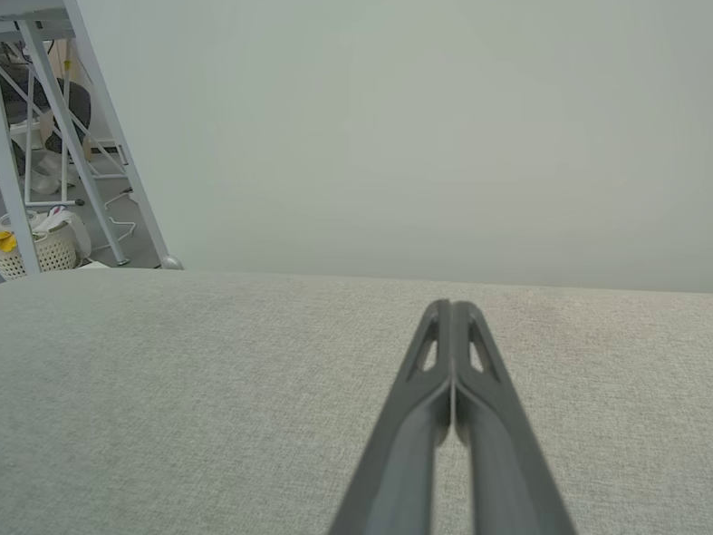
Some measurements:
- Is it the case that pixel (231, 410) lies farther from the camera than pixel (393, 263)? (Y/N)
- N
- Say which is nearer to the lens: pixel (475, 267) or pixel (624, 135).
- Pixel (624, 135)
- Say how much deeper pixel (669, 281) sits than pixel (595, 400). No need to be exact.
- 0.26 m
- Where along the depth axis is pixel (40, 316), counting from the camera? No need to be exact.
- 0.48 m
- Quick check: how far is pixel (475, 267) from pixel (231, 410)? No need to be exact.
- 0.42 m
